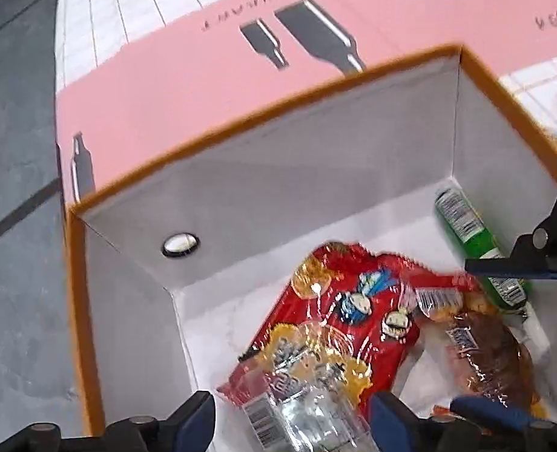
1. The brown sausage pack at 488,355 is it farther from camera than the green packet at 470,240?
no
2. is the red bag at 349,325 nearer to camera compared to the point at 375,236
yes
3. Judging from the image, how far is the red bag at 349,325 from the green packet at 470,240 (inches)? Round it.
Estimated: 3 in.
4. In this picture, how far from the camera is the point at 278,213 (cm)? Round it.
Around 26 cm.
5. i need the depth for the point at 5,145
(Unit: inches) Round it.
The camera is 48 in from the point at 5,145.
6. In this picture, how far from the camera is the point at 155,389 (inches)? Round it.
Looks like 8 in.
